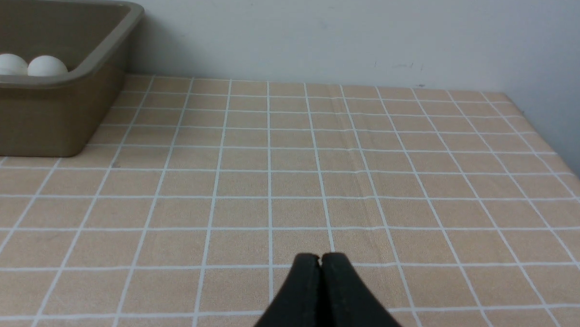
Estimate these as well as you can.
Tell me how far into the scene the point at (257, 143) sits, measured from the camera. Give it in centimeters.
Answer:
45.6 cm, roughly.
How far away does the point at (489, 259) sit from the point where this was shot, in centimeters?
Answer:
It's roughly 33.6 cm from the lens.
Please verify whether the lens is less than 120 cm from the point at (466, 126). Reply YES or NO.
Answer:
YES
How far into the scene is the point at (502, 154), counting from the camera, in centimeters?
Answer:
Roughly 46.5 cm.
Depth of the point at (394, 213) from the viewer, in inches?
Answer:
Approximately 14.7 in.
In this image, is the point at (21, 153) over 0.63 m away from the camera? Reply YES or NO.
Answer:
NO
